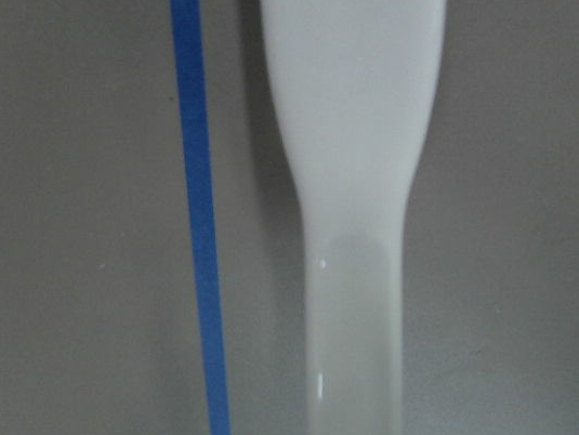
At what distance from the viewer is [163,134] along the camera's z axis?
0.190 metres

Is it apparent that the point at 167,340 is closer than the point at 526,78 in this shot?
No

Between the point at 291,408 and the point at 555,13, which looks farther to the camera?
the point at 291,408

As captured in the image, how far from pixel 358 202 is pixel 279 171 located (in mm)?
67

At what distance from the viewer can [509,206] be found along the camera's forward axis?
20.0 centimetres

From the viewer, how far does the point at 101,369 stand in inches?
9.34

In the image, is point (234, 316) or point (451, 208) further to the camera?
point (234, 316)

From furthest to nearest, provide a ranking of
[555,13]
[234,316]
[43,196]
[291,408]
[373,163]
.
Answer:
1. [291,408]
2. [234,316]
3. [43,196]
4. [555,13]
5. [373,163]

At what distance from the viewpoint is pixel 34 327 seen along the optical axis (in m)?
0.228

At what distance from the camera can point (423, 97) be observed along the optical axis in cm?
13.8

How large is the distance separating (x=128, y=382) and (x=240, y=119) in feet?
0.457

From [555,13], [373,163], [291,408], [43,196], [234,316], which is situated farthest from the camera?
[291,408]

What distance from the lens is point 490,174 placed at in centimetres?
19.5

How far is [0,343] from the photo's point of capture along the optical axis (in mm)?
231

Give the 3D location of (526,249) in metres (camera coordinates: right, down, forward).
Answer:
(0.100, 0.013, 0.208)

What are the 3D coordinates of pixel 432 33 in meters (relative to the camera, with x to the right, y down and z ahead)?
(0.040, -0.051, 0.137)

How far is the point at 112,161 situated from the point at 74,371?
108mm

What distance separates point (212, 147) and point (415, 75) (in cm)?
8.7

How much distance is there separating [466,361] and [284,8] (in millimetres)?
181

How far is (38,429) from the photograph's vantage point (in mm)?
253

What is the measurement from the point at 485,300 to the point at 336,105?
13.4 centimetres

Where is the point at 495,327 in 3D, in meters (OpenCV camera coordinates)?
(0.093, 0.050, 0.225)

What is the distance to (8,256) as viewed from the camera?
213 mm
